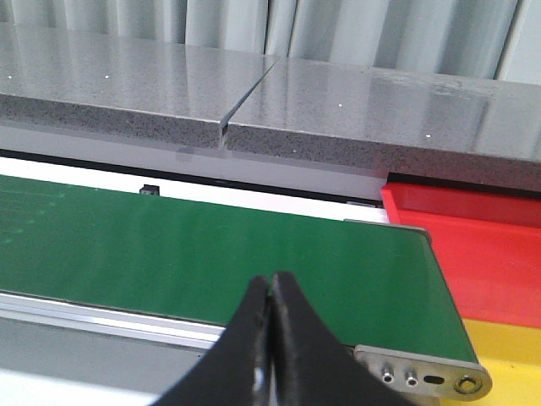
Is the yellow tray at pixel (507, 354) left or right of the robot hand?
right
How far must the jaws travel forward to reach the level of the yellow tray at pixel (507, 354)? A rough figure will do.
7 inches
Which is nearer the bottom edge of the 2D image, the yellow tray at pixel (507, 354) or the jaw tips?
the yellow tray at pixel (507, 354)
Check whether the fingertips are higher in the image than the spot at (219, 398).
yes
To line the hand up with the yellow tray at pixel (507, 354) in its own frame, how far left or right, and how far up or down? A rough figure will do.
7 inches right, then 7 inches down
